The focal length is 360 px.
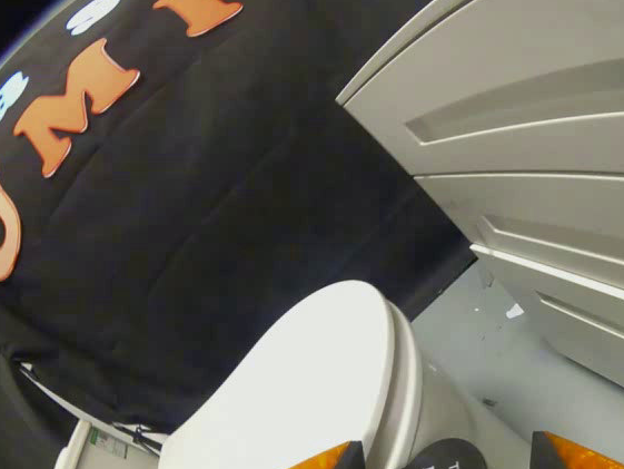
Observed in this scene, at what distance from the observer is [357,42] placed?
891 mm

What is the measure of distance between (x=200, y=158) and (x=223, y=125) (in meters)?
0.107

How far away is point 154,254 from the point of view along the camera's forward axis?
36.62 inches

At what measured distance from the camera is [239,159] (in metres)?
0.921

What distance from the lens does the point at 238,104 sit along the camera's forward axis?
0.883m

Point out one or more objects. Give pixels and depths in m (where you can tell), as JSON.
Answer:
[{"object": "black cloth wall", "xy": [210, 209], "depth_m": 0.938}, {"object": "pale grey floor", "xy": [566, 388]}]

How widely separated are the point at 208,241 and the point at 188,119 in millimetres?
366

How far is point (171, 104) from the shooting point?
846mm

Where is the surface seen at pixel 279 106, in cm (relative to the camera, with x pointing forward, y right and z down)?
(90.5, -10.9, -37.9)

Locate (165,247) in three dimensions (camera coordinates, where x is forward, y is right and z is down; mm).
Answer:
(933, -402, 20)

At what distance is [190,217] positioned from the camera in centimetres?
93.1

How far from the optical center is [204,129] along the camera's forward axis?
2.901ft

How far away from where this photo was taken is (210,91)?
86.1 centimetres
